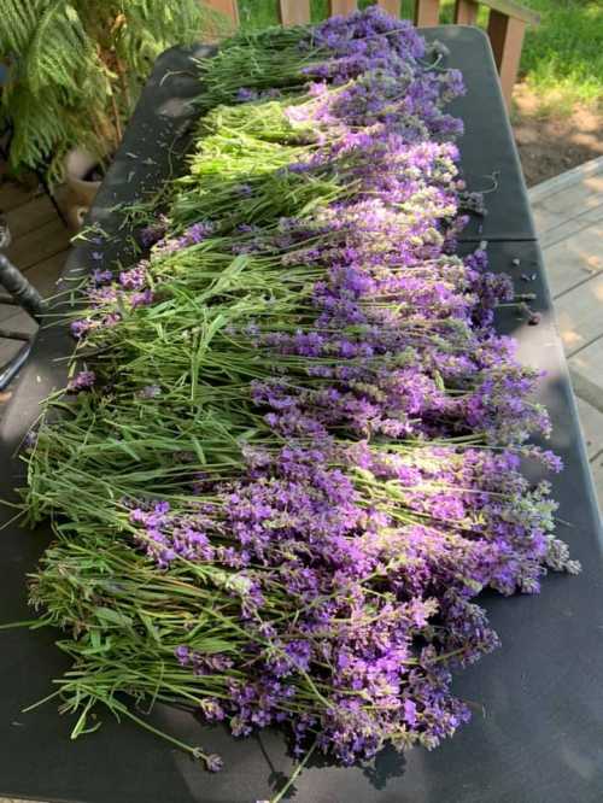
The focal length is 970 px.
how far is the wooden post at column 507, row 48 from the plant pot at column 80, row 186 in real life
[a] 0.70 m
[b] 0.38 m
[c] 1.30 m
c
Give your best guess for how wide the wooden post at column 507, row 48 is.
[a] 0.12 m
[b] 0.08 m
b
